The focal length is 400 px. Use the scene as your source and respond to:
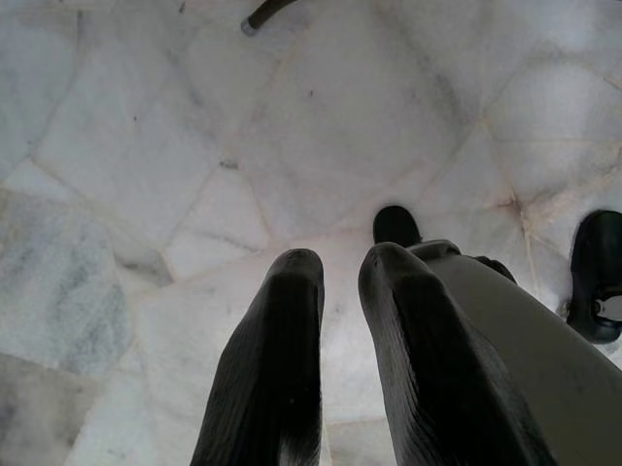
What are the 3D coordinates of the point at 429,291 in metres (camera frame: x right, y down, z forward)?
(0.021, 0.011, 0.071)

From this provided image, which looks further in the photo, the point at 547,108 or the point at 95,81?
the point at 95,81

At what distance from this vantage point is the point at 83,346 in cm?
74.2

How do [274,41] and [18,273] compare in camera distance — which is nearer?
[274,41]

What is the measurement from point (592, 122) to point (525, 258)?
0.736 feet

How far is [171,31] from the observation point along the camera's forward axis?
667mm

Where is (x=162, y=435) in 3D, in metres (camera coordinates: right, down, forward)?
(-0.281, 0.379, 0.729)

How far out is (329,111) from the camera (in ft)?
2.08

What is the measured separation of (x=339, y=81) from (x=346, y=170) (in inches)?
5.60

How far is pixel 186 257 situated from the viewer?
69.5 centimetres

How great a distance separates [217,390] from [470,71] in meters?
0.66

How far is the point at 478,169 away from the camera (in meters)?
0.61

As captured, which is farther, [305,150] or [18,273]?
[18,273]

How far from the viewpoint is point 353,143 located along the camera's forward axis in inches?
24.95

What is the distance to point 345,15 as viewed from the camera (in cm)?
62.0

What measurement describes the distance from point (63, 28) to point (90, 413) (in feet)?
2.34

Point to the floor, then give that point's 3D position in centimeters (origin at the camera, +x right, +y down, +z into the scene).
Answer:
[147, 175], at (-29.4, -10.0, 69.5)

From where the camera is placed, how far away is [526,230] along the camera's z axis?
0.61 metres
